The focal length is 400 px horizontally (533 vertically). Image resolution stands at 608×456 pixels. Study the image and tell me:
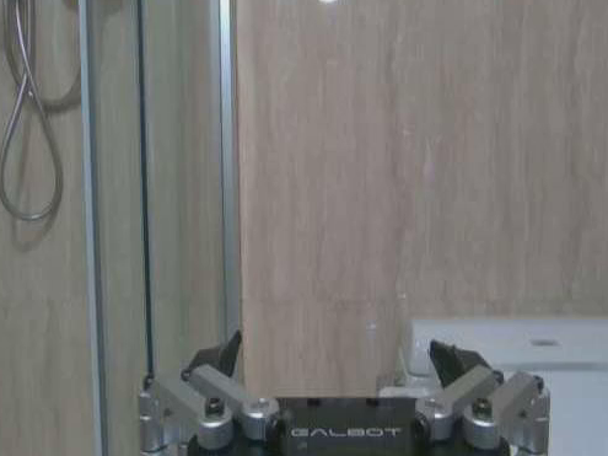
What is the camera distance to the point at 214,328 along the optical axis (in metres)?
0.84

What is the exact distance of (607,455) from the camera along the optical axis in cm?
51.2

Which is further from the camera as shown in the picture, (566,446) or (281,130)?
(281,130)

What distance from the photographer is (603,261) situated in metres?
0.83

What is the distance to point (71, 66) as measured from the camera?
3.054ft

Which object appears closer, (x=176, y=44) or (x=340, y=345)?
(x=176, y=44)

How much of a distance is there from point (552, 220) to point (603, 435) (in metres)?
0.42

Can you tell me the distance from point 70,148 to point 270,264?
1.704 ft

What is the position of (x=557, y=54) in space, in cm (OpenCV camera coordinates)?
(55.5, -28.6, 84.7)

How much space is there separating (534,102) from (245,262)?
69.5cm

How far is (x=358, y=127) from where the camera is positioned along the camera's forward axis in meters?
0.89

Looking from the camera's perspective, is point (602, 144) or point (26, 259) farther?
point (26, 259)

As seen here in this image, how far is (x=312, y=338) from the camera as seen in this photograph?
88.2 centimetres

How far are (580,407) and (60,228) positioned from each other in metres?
1.07

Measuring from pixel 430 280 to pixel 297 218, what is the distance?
0.31 m

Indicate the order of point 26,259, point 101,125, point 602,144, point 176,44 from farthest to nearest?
point 26,259 → point 602,144 → point 176,44 → point 101,125

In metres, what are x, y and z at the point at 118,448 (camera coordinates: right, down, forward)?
(-0.230, 0.204, 0.498)

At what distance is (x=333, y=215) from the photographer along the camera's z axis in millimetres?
887

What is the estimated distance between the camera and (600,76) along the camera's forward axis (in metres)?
0.83

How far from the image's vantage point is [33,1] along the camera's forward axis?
3.037ft

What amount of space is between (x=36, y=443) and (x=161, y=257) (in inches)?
27.07

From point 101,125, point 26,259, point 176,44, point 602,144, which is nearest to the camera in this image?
point 101,125

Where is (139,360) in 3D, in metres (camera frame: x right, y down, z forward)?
(-0.213, 0.129, 0.520)
